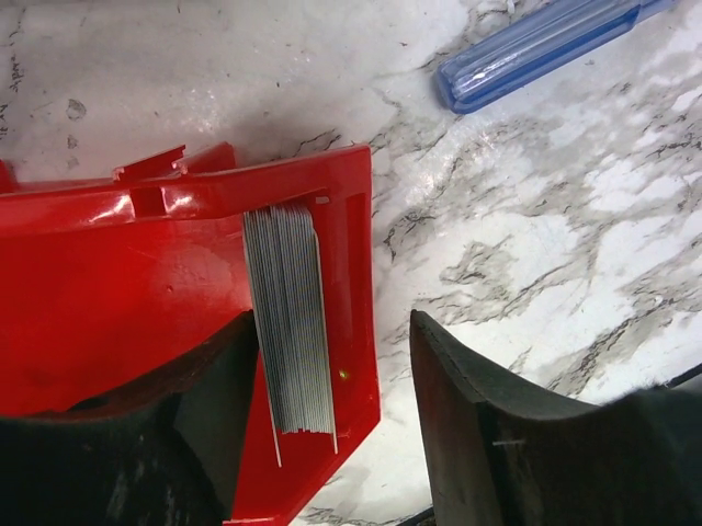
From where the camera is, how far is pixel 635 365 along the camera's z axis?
8.87 inches

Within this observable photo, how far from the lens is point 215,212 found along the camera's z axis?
0.099 metres

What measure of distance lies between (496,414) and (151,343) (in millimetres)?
182

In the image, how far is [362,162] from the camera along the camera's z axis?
141 millimetres

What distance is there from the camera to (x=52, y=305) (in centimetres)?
18.8

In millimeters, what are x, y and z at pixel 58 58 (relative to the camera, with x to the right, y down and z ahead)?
(-109, -77, 157)

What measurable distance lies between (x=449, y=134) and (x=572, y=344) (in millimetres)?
126

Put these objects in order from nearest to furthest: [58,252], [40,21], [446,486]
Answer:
[446,486], [40,21], [58,252]

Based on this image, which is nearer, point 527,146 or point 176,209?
point 176,209

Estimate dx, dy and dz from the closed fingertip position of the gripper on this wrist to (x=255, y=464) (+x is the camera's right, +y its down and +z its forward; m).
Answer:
(-0.031, 0.054, 0.009)

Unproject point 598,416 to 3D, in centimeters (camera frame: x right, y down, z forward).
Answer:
(2.3, 1.4, 4.0)

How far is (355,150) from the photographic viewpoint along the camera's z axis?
0.138 m

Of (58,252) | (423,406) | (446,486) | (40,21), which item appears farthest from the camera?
(58,252)

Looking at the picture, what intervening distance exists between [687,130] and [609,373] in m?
0.123

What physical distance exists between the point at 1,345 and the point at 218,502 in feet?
0.506

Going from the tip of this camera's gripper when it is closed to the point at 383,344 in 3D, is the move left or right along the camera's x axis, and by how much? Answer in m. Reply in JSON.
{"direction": "right", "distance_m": 0.020}

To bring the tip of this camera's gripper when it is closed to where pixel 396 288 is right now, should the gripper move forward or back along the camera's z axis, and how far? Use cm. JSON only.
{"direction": "forward", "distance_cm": 5.1}

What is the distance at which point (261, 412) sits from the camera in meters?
0.168

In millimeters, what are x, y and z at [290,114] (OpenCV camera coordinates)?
(-25, -60, 169)

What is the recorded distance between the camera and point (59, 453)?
4.8 centimetres

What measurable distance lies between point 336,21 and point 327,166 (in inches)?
2.70

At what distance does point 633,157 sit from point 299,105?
14.3 centimetres

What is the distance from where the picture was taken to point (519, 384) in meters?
0.083

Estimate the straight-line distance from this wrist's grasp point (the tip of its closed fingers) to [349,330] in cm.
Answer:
0.6

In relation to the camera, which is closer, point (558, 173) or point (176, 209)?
point (176, 209)

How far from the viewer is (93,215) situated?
0.098 metres

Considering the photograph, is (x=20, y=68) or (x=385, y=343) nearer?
(x=20, y=68)
